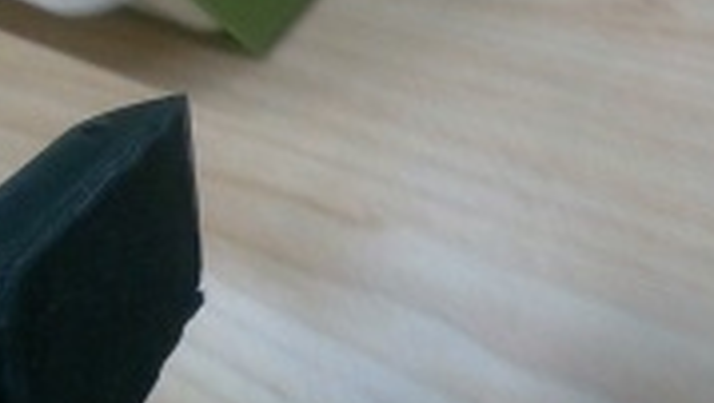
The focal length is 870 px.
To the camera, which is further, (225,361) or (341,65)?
(341,65)

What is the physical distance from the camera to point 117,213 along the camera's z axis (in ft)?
0.255

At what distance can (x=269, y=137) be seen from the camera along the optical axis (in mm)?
221

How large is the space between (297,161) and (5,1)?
0.116 m

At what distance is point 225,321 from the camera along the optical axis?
19.2 cm

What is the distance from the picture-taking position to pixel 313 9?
0.810 ft

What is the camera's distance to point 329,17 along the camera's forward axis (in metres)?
0.245

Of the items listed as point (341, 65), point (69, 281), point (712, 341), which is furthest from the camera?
point (341, 65)

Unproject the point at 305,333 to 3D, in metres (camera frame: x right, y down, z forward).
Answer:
(-0.010, 0.027, 0.188)

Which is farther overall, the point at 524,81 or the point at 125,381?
the point at 524,81

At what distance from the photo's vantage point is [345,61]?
233 mm

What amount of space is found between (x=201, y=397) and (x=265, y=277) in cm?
2.8

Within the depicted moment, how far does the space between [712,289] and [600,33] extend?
80 millimetres

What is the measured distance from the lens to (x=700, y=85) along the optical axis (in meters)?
0.209

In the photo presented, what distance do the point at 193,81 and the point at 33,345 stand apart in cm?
17.5

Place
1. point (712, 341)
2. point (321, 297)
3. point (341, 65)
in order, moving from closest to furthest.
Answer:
point (712, 341), point (321, 297), point (341, 65)

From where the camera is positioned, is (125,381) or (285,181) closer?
(125,381)

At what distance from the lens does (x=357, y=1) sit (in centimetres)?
24.7

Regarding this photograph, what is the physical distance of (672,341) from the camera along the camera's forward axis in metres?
0.173

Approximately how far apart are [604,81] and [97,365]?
6.64 inches

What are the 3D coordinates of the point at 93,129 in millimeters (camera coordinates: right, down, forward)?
(-25, -7, 86)

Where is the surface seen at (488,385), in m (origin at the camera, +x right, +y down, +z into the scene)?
(0.027, 0.036, 0.174)

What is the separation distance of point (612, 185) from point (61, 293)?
0.494 feet
